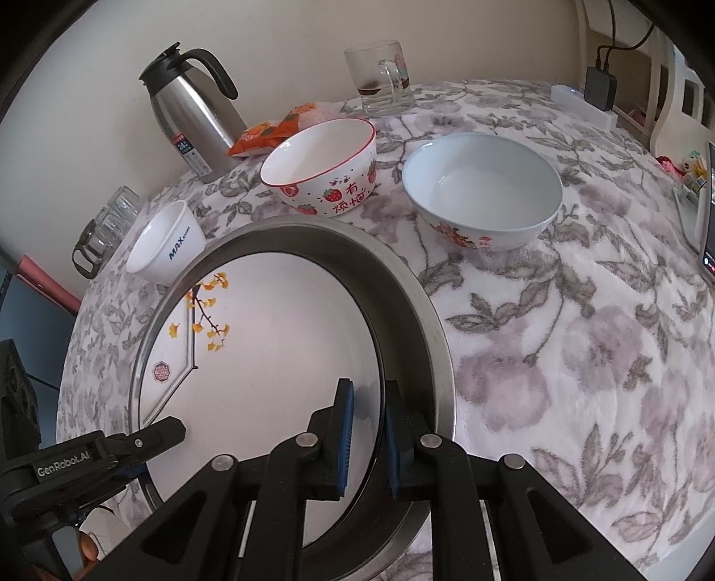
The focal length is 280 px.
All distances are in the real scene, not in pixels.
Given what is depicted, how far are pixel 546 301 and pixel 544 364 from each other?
4.4 cm

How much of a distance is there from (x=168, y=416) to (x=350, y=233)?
0.17 metres

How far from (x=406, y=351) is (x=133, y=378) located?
0.21 metres

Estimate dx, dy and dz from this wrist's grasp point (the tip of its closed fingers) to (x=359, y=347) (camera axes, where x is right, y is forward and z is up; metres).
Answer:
(-0.002, 0.000, 0.021)

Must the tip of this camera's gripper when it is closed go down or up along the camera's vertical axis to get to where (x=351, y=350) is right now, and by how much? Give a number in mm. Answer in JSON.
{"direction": "up", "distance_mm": 19}

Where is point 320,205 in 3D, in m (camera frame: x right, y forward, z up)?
(-0.037, 0.226, 0.096)

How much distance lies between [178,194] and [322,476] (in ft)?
2.04

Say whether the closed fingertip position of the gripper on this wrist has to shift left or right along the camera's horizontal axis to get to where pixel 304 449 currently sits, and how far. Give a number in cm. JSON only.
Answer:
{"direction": "left", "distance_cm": 1.8}

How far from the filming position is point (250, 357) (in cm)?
16.8

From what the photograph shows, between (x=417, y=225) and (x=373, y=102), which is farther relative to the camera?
(x=373, y=102)

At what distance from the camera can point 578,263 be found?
0.16 meters

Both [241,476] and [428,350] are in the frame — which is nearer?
[241,476]

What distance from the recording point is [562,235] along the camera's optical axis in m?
0.17

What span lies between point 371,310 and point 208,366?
13.2 cm

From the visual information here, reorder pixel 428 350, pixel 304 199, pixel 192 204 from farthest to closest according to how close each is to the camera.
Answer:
pixel 192 204 → pixel 304 199 → pixel 428 350

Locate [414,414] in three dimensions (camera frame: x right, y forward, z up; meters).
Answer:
(0.019, 0.095, -0.036)

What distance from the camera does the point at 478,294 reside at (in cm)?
17.7

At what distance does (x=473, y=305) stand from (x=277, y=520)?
0.17 meters

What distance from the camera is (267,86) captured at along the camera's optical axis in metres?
0.38

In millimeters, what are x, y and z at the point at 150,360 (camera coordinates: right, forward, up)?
(-169, 170, -36)

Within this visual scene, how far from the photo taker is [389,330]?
12.2 cm

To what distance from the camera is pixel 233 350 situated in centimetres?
17.4

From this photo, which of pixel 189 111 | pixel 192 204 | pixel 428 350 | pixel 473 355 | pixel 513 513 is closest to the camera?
pixel 513 513

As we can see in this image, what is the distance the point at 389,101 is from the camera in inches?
12.13

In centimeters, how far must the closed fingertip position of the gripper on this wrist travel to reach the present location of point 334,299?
4.9

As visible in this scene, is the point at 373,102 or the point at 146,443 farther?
the point at 373,102

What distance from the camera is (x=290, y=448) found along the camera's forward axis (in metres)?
0.07
